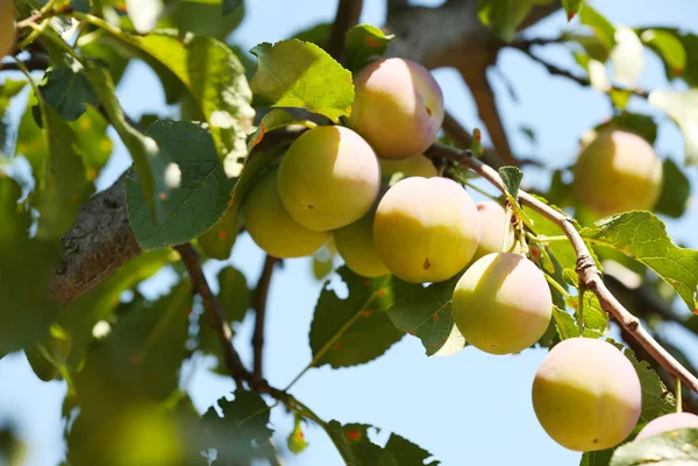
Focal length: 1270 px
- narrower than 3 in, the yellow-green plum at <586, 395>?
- yes
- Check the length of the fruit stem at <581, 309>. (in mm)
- 18 mm
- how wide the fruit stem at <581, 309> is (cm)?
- 0.2 cm
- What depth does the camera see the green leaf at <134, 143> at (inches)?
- 16.1 in
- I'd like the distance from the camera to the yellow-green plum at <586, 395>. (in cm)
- 41.0 cm
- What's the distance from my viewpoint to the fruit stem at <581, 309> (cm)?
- 44.0 cm
